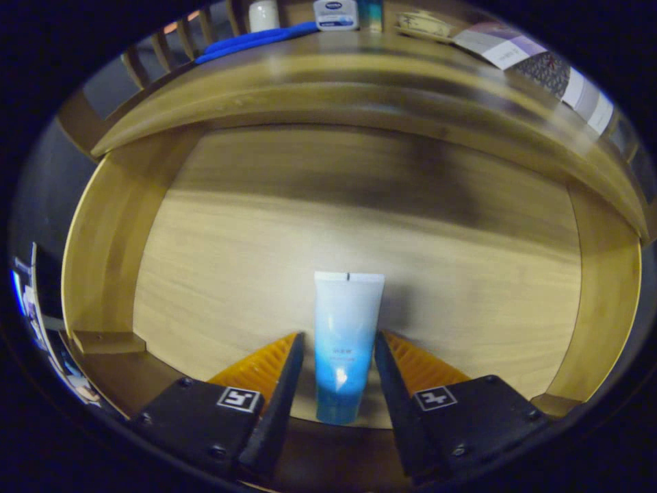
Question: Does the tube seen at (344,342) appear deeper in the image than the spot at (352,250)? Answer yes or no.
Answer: No.

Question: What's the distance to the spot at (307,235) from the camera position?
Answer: 16.9 cm.

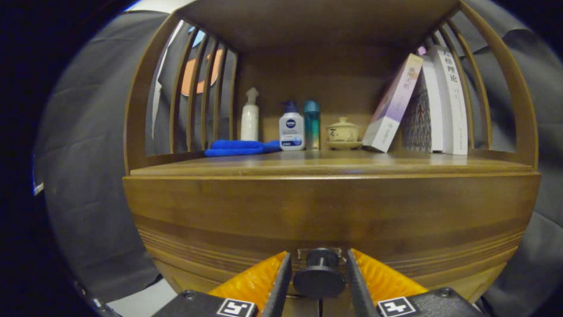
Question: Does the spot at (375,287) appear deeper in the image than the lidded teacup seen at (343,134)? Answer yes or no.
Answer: No.

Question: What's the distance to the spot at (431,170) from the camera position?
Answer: 10.7 cm.

